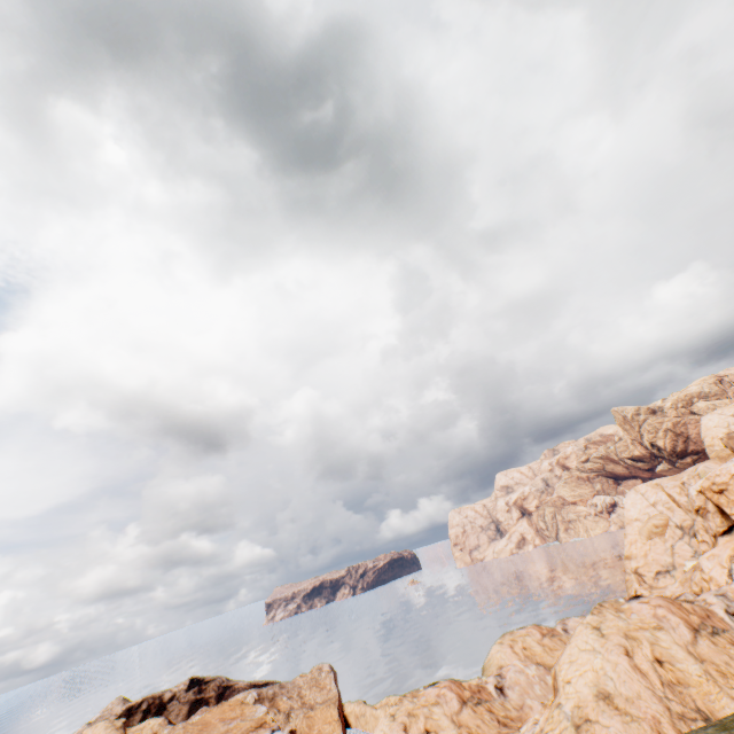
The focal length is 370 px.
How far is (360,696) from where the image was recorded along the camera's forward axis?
69188 millimetres

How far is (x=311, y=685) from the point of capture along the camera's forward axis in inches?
2426

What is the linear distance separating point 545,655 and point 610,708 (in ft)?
90.7

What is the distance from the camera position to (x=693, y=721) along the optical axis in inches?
725

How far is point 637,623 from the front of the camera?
2334 cm

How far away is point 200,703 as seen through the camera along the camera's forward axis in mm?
79000

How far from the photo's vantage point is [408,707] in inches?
1073

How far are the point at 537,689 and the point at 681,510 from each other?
56575 millimetres

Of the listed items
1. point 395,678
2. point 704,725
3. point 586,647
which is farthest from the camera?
point 395,678

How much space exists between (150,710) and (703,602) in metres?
99.6

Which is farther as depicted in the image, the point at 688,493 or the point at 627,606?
the point at 688,493

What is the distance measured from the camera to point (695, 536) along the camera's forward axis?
57844 mm

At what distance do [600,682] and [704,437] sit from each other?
70.4m

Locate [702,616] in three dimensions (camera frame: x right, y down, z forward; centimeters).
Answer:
(2145, 1595, 2347)

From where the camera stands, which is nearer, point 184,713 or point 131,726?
point 131,726

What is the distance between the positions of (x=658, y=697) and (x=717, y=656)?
484cm

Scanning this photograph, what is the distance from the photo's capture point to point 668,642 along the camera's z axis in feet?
71.8

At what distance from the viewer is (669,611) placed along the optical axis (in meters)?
23.7

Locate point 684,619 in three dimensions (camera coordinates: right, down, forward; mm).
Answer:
(19981, 15935, 23125)

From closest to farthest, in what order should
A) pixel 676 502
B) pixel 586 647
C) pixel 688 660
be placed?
pixel 688 660 < pixel 586 647 < pixel 676 502

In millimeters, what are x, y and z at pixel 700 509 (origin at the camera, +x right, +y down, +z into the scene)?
(51150, 21921, 56344)

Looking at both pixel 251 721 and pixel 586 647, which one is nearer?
pixel 586 647

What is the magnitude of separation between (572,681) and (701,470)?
60.4 m
